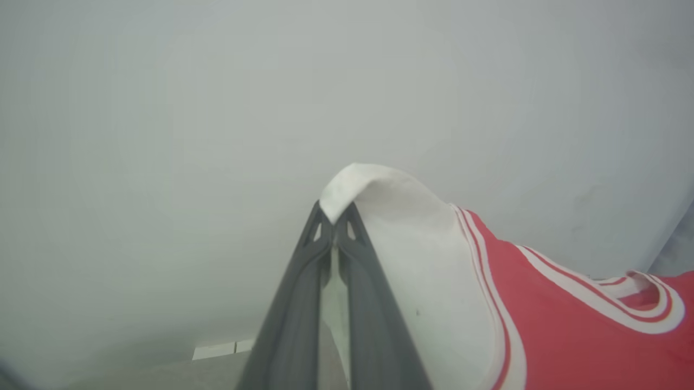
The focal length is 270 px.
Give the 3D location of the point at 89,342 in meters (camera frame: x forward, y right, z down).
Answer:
(0.537, -0.553, 0.340)

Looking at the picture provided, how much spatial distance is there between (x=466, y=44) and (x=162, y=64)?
465 mm

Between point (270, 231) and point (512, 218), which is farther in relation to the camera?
point (512, 218)

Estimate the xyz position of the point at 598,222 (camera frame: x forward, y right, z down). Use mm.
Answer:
(632, 633, 93)

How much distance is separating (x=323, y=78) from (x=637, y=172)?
76.6 cm

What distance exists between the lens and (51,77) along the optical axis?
0.351 m

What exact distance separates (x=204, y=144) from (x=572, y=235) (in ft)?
2.737

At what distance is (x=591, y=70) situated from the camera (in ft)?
1.570

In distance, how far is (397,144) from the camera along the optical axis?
47.2 centimetres

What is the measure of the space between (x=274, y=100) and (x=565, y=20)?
0.516 metres

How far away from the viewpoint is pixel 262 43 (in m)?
0.380

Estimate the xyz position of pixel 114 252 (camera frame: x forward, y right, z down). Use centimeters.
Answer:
(46.6, -41.9, 12.1)

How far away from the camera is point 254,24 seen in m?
0.369

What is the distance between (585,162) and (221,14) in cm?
74.6

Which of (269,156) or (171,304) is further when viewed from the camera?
(171,304)

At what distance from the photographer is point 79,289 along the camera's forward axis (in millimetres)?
486

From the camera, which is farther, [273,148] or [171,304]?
[171,304]

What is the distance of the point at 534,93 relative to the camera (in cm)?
47.8

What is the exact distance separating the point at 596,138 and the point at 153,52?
82.5 centimetres

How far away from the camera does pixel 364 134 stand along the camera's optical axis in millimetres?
455

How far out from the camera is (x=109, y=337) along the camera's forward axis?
0.540m
